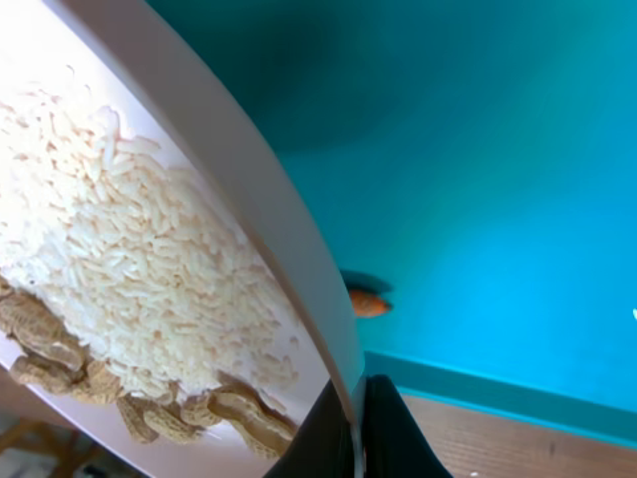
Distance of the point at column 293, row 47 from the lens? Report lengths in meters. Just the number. 0.191
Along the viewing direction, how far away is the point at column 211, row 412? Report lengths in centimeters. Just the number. 13.1
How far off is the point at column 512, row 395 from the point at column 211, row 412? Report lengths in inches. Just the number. 8.0
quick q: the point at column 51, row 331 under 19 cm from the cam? yep
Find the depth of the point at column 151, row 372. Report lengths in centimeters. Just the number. 13.8
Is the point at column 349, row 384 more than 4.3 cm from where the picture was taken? yep
